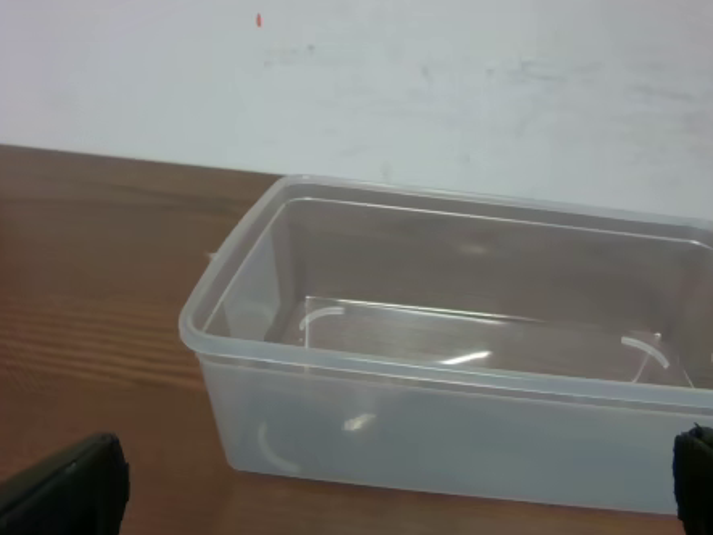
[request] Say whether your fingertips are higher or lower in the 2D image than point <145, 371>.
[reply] Lower
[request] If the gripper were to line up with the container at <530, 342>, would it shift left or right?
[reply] Right
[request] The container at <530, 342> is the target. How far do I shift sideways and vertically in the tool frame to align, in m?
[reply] Right 0.081 meters, down 0.150 meters
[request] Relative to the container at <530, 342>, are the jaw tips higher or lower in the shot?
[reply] Lower
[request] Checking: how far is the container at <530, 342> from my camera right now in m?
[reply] Approximately 0.395 meters
